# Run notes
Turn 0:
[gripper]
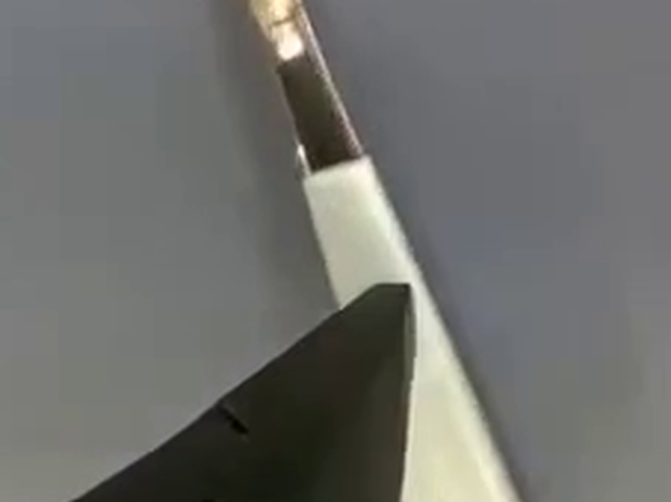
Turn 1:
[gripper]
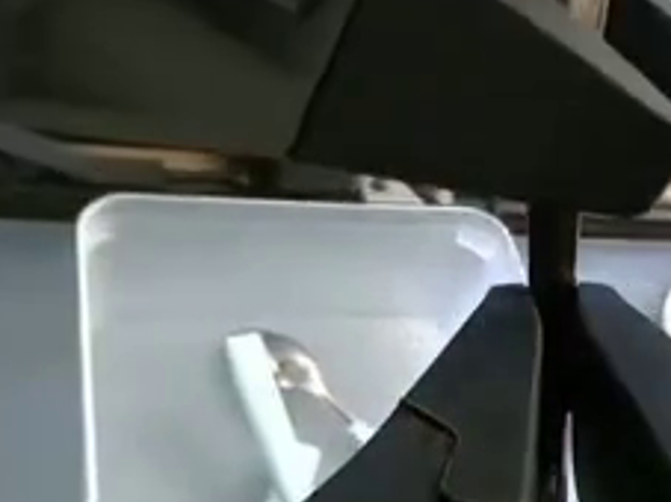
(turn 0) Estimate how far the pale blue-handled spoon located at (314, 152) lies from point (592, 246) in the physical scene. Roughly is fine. The segment joining point (592, 246) and the pale blue-handled spoon located at (314, 152) has a length of 3 centimetres.
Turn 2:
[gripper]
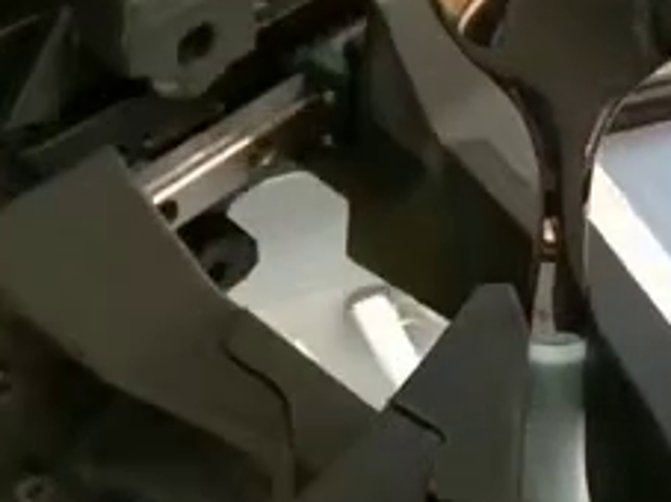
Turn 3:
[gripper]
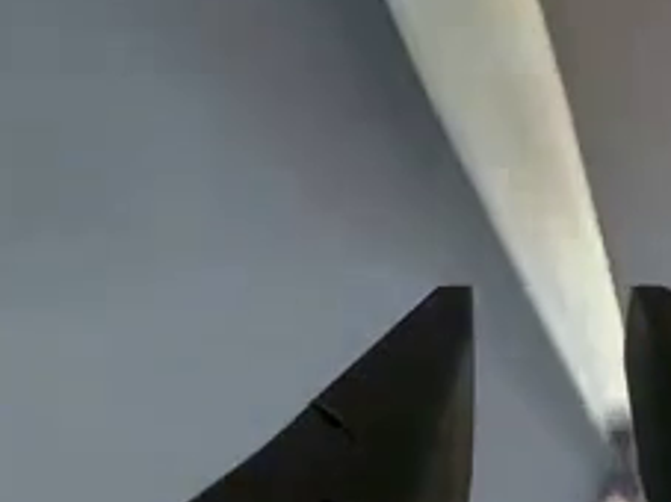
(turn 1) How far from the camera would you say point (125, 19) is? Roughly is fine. Seen from the camera, point (125, 19) lies at a depth of 10 centimetres.
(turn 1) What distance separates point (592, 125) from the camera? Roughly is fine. The camera is separated from point (592, 125) by 9 centimetres.
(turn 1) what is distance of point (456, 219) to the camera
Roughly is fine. The distance from the camera to point (456, 219) is 45 centimetres.
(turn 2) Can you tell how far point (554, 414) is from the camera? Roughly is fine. Point (554, 414) has a depth from the camera of 10 centimetres.
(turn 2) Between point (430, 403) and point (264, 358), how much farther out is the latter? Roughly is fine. How much farther point (264, 358) is than point (430, 403) from the camera: 4 centimetres.
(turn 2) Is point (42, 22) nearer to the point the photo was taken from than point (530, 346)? No.
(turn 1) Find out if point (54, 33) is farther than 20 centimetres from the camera No.
